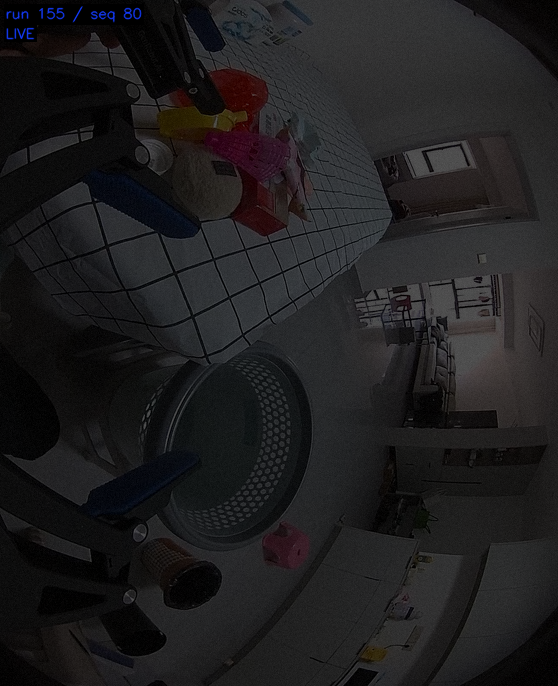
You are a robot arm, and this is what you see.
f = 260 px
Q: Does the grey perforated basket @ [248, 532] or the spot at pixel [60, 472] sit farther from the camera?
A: spot at pixel [60, 472]
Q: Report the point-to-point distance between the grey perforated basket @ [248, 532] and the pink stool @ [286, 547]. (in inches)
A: 52.3
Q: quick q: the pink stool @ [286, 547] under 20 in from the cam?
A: nope
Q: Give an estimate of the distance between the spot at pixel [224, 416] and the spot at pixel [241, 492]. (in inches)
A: 5.6
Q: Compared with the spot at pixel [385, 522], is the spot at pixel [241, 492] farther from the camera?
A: nope
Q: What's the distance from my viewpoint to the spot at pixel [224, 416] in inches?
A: 18.2
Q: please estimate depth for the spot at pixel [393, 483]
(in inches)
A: 126.0
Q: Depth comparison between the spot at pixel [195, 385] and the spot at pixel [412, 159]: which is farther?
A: spot at pixel [412, 159]
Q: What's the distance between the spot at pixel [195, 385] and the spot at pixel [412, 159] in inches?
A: 257.0
